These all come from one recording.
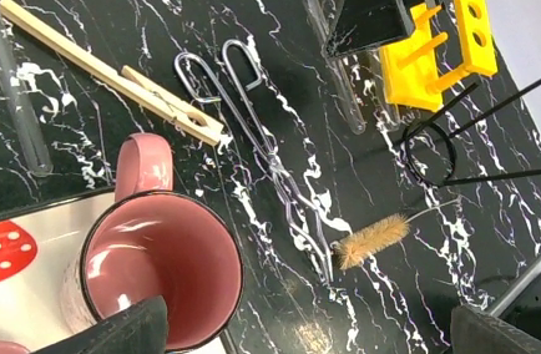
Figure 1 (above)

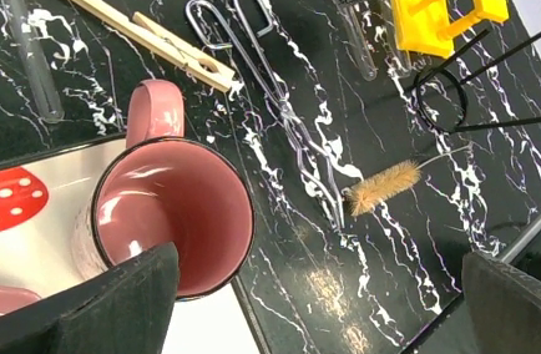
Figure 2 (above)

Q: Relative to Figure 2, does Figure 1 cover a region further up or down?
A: up
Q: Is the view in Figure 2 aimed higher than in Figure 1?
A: no
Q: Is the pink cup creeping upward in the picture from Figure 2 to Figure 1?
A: no
